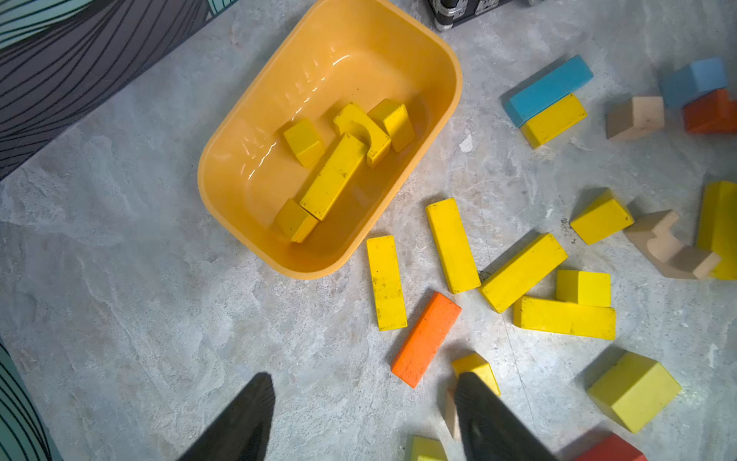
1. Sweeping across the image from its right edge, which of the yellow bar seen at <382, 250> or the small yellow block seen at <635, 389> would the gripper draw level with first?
the small yellow block
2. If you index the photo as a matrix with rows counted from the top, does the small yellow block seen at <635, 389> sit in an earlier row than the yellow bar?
no
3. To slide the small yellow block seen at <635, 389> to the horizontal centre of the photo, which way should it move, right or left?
left
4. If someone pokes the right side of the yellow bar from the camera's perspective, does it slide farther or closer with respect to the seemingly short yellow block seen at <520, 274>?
farther
